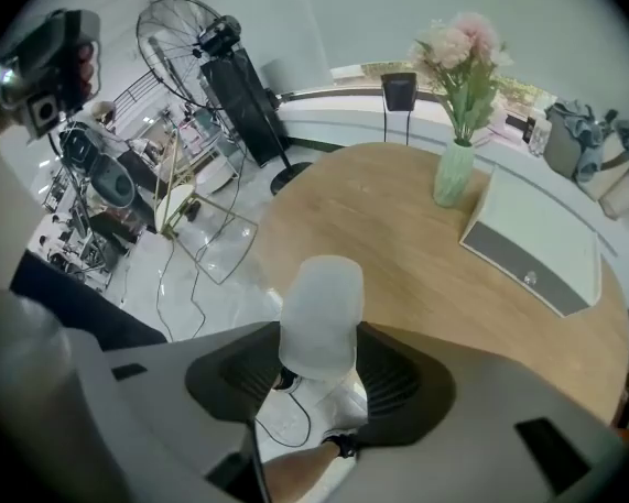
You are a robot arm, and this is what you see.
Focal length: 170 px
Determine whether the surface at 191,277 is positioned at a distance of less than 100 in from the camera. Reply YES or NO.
YES.
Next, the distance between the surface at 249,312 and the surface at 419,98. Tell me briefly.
Roughly 61.3 in.
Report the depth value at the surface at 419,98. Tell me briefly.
25.4 in.
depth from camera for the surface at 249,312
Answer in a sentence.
It's roughly 32.8 in from the lens.
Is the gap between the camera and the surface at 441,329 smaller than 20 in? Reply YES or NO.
YES.
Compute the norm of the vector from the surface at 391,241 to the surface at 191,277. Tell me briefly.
About 54.3 in.
